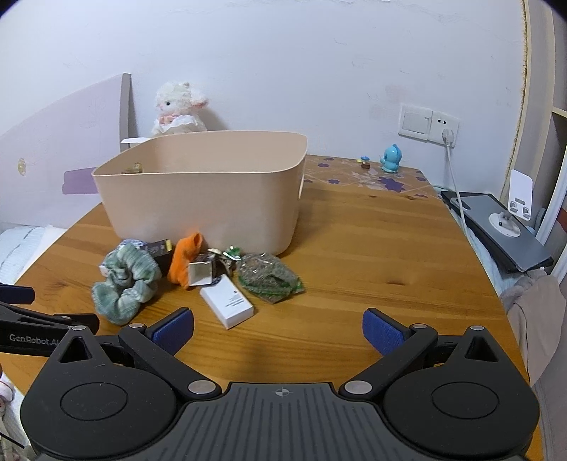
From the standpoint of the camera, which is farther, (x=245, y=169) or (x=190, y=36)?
(x=190, y=36)

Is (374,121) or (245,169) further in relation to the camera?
(374,121)

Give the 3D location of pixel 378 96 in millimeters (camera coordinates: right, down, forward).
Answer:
(248, -393, 571)

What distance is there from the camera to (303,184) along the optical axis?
0.53 metres

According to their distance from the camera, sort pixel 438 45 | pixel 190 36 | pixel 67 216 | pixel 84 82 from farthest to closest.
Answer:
pixel 67 216, pixel 84 82, pixel 190 36, pixel 438 45

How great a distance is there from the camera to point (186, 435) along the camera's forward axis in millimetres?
40

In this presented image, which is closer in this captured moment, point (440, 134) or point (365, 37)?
point (365, 37)

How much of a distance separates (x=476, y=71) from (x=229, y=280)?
796 millimetres

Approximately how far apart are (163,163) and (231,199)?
0.929 ft

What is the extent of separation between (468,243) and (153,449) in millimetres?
480

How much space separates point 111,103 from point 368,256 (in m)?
0.84

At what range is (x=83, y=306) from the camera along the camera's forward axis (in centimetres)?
26.0

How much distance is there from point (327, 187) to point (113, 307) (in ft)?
1.42

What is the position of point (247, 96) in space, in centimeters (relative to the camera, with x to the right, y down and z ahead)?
(-9.5, -41.0, 62.8)

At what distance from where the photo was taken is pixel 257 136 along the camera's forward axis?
0.43m

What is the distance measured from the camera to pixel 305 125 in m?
0.65

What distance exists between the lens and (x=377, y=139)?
64.0 cm

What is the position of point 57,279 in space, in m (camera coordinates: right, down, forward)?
(-0.343, 0.047, 0.293)

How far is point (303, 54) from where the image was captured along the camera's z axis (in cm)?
53.8

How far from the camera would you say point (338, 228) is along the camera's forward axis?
0.40 m

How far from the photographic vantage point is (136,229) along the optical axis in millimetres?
331

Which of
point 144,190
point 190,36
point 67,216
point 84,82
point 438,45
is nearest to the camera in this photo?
point 144,190

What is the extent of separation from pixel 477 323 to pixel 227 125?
2.411 feet
